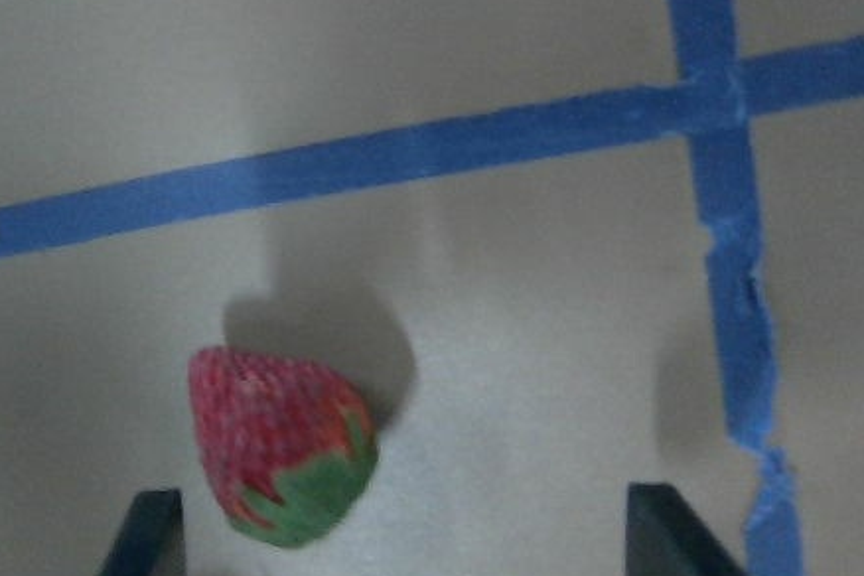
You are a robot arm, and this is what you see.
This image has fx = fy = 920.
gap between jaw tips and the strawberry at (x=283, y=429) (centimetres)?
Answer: 3.0 cm
